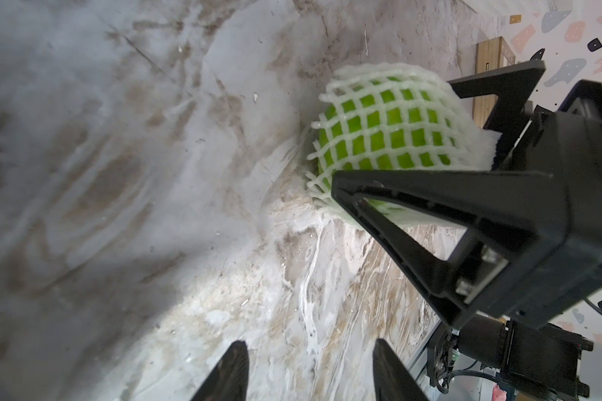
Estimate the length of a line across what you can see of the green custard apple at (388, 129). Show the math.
Physical size: about 7.9 cm
Edge pixels: (315, 160), (459, 100)
Apparent size = sqrt((459 - 315)^2 + (160 - 100)^2) = 156 px
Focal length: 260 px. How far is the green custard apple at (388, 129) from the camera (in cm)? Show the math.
Depth = focal length * physical size / apparent size = 260 * 7.9 / 156 = 13.2 cm
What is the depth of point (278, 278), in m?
0.149
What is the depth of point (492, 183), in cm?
8.8
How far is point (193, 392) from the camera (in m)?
0.119
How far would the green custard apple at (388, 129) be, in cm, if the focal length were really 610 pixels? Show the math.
Depth = focal length * physical size / apparent size = 610 * 7.9 / 156 = 30.9 cm
